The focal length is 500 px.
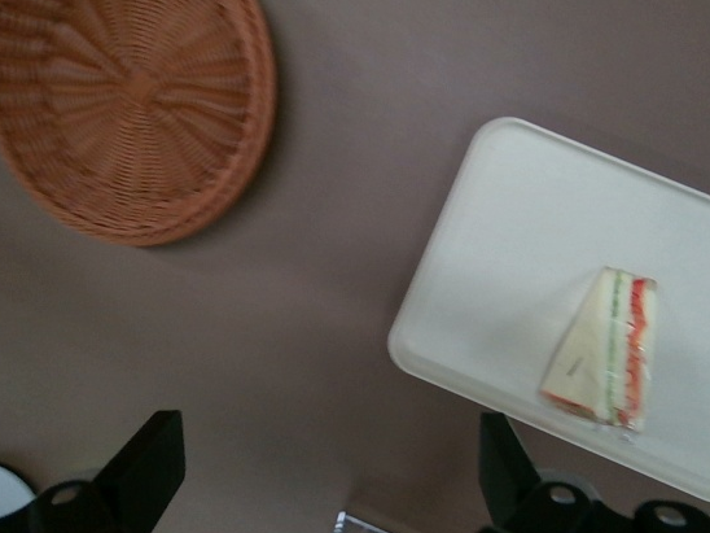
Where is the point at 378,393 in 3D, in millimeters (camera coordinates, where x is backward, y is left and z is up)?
(-527, -25, -132)

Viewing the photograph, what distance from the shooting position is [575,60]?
429 mm

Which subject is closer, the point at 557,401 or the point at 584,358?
the point at 584,358

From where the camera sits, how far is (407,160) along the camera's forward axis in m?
0.473

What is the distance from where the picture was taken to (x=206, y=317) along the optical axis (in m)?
0.545

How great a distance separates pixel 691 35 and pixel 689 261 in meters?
0.195

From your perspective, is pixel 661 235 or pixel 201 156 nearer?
pixel 661 235

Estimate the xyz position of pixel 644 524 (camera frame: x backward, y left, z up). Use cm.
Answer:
(-9.2, -5.4, -4.8)

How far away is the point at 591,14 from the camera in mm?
419

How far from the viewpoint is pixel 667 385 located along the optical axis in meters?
0.470

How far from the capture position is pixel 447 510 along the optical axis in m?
0.540

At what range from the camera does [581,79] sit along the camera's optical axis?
43.1cm

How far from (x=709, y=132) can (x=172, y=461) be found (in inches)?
19.07

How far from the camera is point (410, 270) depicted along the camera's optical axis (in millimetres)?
495

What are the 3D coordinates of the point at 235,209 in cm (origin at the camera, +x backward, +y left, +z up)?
(-51.3, 12.1, 5.8)

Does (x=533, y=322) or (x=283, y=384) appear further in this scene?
(x=283, y=384)

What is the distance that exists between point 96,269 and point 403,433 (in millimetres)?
377

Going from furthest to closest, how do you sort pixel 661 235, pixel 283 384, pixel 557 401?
1. pixel 283 384
2. pixel 557 401
3. pixel 661 235

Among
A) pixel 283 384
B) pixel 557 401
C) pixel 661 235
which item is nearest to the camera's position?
pixel 661 235

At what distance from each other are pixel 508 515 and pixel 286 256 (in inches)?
16.70

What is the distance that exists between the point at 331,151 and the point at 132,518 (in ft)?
1.322

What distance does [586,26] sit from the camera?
0.422m

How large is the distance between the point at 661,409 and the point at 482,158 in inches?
11.71
